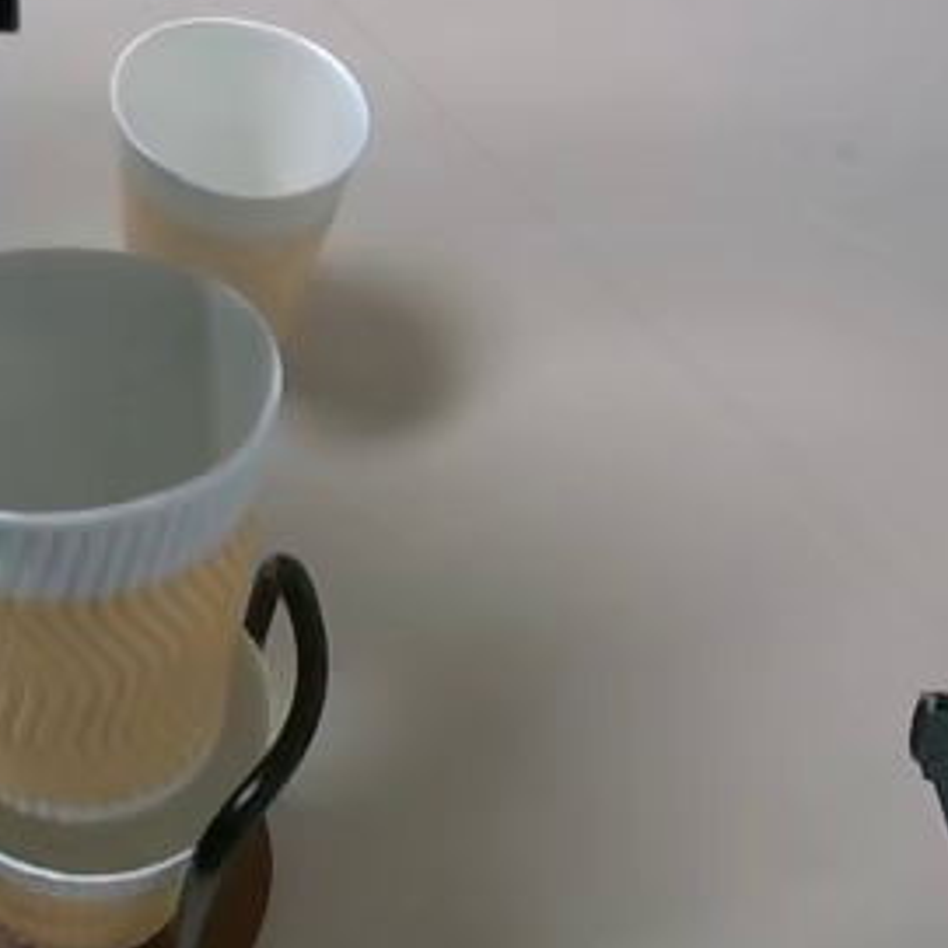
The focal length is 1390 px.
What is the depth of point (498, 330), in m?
0.494
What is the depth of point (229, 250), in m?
0.396
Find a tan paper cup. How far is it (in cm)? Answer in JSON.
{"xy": [71, 547], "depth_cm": 20.2}
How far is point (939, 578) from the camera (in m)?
0.480
